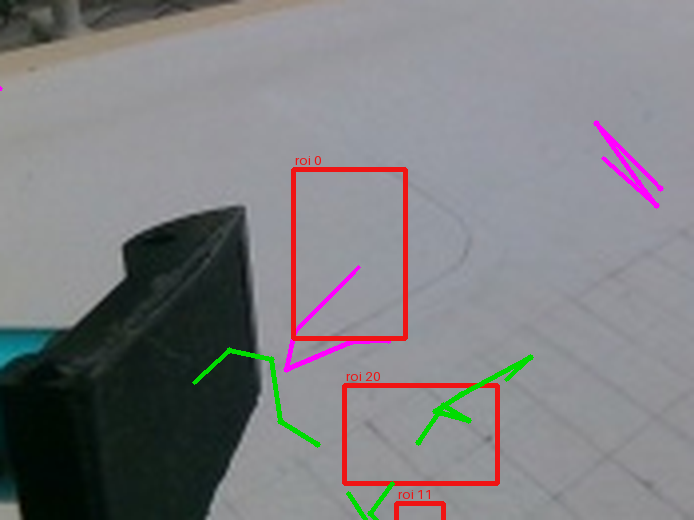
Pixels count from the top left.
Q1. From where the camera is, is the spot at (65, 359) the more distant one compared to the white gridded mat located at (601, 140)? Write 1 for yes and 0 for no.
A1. 0

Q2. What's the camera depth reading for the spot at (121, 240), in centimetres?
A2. approx. 29.1 cm

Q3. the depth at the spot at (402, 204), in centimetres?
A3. approx. 30.4 cm

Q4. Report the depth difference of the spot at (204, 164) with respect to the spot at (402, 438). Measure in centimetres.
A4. approx. 11.3 cm

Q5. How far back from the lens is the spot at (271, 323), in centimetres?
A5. approx. 25.5 cm

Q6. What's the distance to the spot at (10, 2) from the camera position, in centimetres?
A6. approx. 211.5 cm

